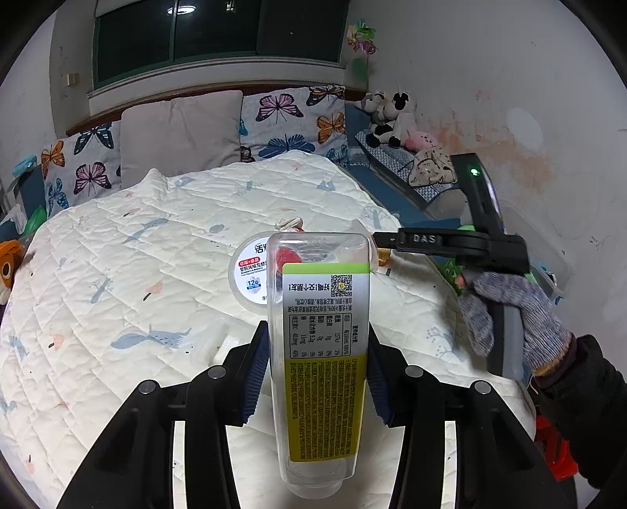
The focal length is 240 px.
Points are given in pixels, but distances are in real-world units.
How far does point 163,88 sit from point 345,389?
1998 millimetres

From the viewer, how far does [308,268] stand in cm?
9.7

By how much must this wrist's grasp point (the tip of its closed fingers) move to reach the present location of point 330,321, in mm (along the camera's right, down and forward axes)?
(7, -13, -35)

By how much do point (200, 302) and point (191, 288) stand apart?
0.024m

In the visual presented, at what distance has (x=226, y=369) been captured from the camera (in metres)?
0.079

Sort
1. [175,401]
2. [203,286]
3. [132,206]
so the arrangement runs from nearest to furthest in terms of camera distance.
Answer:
[175,401] < [203,286] < [132,206]

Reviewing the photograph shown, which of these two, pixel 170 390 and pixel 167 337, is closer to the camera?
pixel 170 390

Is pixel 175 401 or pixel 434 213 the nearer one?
pixel 175 401

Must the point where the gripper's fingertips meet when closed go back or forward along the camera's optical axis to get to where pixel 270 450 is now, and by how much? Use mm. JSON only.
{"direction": "forward", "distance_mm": 26}

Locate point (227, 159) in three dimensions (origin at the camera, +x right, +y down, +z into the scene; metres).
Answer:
(-0.379, -0.477, 0.954)

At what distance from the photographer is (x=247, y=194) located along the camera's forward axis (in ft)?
1.329

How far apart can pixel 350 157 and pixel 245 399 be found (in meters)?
1.443

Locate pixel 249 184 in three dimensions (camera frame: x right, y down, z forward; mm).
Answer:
(-122, -157, 434)

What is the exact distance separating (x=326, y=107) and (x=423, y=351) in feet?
3.864

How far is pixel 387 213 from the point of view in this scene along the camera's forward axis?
1.333ft

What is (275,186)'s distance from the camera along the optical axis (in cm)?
43.5

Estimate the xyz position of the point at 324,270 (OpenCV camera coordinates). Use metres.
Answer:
(0.005, 0.002, 0.098)

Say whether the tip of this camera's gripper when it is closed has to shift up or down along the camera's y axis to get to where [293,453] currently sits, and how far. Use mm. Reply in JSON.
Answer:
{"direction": "down", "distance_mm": 53}

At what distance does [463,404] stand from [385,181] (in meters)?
1.312

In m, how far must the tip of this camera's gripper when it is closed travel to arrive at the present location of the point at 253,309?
0.123

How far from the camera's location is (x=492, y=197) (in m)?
0.160

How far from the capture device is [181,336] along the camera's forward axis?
0.709 feet

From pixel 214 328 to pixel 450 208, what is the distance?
1.101m

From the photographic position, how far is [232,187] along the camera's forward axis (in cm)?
41.8

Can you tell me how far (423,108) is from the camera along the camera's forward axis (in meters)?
1.041

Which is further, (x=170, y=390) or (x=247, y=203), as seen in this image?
(x=247, y=203)

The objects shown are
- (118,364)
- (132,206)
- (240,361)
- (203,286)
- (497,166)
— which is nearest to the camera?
(240,361)
